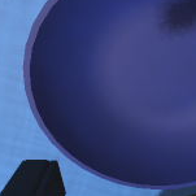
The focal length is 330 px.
**How far is it from pixel (16, 138) over to the bowl at pixel (158, 69)? Measure in millimeters. Just the number.**
103

**Say the depth of the bowl at pixel (158, 69). Measure in millimeters. Just the number.**
177

**Checking: how far is pixel (82, 33) from my camera right now? Measure in millimeters. Just the number.**
168

